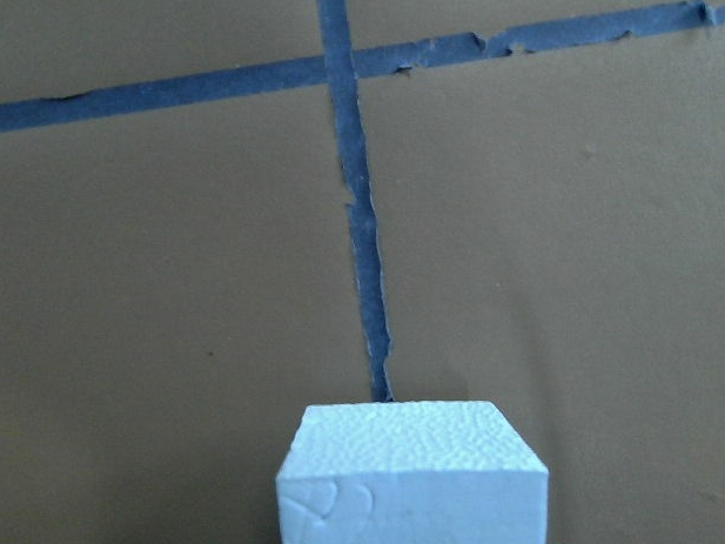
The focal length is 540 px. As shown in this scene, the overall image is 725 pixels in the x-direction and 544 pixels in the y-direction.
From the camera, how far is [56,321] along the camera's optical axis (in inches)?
7.56

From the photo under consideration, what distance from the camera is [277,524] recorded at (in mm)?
192

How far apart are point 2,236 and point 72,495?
3.75 inches

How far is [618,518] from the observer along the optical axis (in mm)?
189

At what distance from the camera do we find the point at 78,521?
193 millimetres

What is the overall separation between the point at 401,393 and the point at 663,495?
0.321ft

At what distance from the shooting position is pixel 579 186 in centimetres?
18.8

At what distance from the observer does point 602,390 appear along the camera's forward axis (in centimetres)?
18.9

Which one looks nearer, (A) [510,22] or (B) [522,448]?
(B) [522,448]

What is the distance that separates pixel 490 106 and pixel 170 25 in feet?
0.377

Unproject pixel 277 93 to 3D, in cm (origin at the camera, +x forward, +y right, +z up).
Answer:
(18.9, -2.9, 6.2)

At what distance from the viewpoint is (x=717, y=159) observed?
7.35 inches

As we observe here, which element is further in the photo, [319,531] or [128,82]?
[128,82]

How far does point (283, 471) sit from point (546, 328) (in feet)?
0.366

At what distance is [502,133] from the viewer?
0.188 m

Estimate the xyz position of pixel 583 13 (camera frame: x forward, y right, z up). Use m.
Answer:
(0.187, 0.076, 0.089)

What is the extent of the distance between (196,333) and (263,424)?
0.131 feet

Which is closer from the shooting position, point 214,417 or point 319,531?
point 319,531

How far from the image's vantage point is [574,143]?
0.615ft

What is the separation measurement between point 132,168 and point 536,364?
0.157m

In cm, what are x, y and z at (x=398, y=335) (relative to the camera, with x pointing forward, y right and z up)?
(19.0, 1.3, -2.2)
